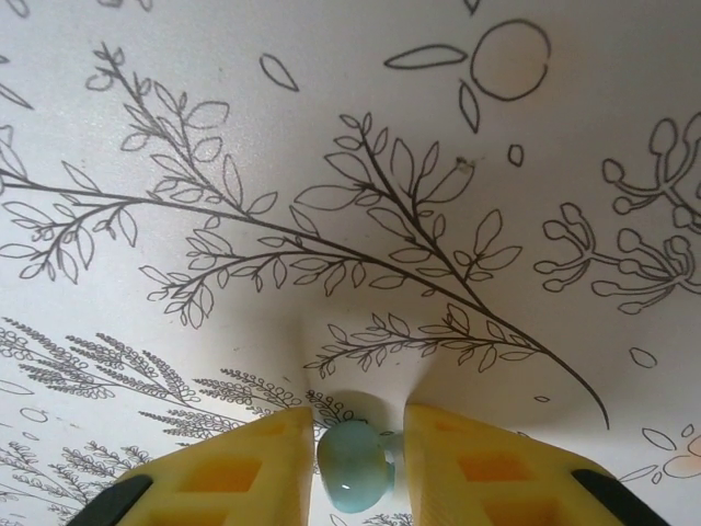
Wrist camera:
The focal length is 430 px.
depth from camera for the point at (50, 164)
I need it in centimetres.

around 6.3 centimeters

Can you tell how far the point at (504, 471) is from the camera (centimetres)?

around 7.1 centimeters

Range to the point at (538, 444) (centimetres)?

around 7.1 centimeters

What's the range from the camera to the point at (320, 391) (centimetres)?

around 9.0 centimeters

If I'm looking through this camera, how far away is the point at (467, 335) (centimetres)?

around 7.7 centimeters

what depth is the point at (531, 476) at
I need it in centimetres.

around 6.4 centimeters

